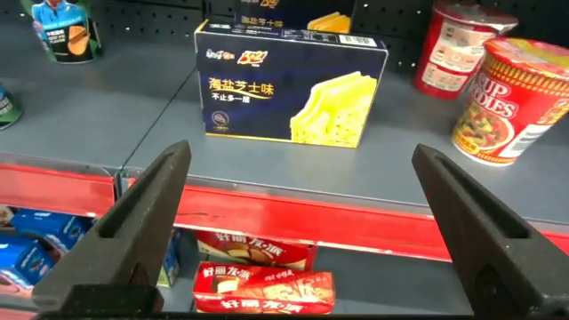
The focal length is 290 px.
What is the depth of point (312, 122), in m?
0.279
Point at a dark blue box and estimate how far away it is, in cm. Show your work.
Position in the image: (289, 84)
Edges: (199, 77), (375, 93)
Size in the image = sqrt((375 - 199)^2 + (93 - 77)^2) = 177 px
Actual size ≈ 15.5 cm
Distance = focal length * actual size / size in the image = 290 * 15.5 / 177 = 25.4 cm
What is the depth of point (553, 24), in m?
0.401
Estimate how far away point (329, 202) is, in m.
0.250
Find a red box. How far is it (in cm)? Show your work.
Position in the image: (262, 289)
Edges: (193, 286), (333, 288)
Size in the image = sqrt((333 - 193)^2 + (288 - 286)^2) = 140 px
Actual size ≈ 23.8 cm
Distance = focal length * actual size / size in the image = 290 * 23.8 / 140 = 49.3 cm
